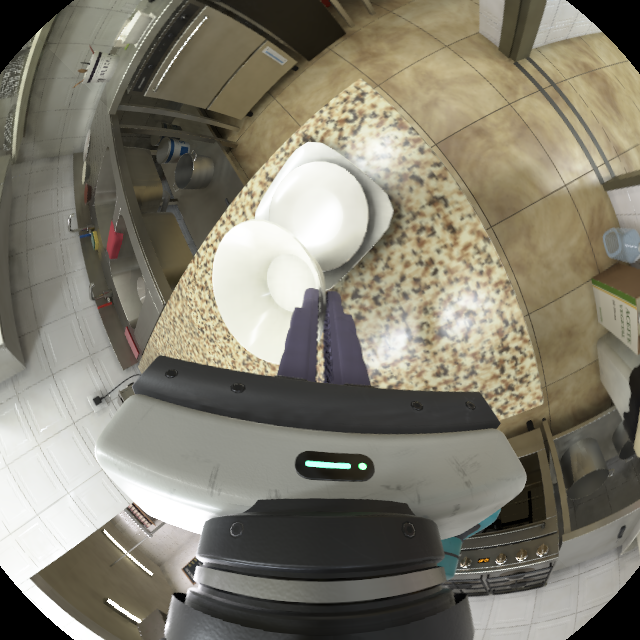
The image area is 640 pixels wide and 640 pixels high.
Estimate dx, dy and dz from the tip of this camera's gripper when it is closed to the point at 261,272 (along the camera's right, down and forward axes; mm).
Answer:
(-64, -37, 48)

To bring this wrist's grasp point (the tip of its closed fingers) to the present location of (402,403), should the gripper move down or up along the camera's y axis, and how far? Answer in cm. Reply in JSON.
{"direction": "down", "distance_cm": 4.2}

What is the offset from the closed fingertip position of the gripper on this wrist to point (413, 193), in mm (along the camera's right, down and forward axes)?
(102, -124, 21)

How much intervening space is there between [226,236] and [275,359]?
12.7 centimetres

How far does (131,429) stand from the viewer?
4.5cm

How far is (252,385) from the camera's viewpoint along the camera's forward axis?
0.07 meters

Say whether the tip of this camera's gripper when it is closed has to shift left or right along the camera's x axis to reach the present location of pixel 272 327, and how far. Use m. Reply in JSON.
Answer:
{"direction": "left", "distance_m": 0.051}

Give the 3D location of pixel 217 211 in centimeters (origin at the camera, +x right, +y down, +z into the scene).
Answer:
(-63.9, -67.6, 132.1)

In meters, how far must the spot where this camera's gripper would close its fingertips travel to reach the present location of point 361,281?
0.11

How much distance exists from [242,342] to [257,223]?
12.5 centimetres

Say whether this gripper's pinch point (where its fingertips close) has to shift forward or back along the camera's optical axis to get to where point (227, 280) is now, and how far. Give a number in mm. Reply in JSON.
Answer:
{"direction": "forward", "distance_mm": 35}

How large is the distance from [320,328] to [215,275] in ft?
0.42

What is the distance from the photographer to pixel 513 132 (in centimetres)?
61.5

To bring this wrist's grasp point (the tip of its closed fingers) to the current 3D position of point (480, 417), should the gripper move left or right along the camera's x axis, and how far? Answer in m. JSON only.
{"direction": "right", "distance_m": 0.057}

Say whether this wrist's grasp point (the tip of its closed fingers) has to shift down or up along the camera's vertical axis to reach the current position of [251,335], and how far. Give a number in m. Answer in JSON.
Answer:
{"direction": "down", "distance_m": 0.031}

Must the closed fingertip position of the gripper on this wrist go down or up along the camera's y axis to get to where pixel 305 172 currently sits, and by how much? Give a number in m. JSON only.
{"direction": "up", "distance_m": 0.162}

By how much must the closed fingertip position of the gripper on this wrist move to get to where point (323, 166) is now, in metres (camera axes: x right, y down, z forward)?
(0.003, -0.162, 0.034)

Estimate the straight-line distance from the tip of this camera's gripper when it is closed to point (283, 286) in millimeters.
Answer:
65

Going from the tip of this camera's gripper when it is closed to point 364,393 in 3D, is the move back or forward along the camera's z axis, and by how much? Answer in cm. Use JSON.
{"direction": "back", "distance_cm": 13.1}

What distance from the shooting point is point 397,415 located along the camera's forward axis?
6.9 centimetres
